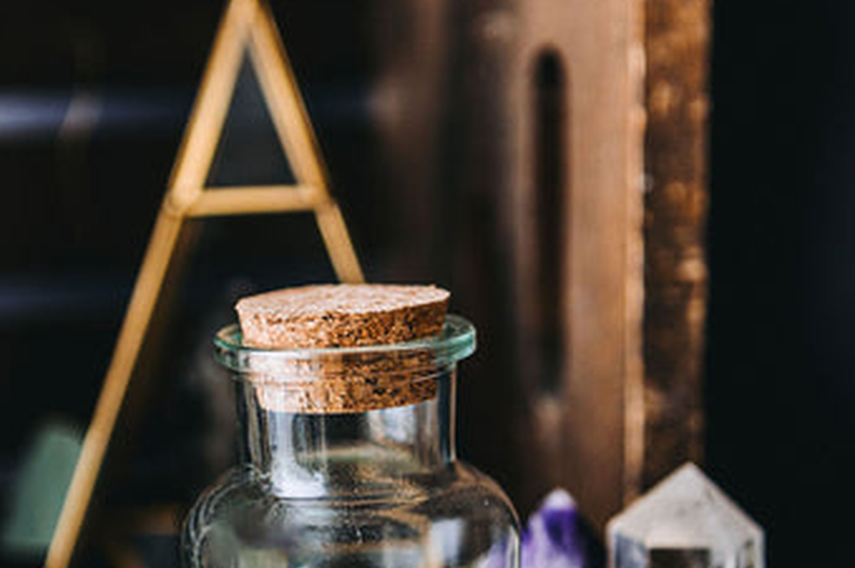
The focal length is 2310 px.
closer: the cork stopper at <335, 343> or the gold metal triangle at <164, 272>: the cork stopper
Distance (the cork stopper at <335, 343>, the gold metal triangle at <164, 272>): 19.4 centimeters
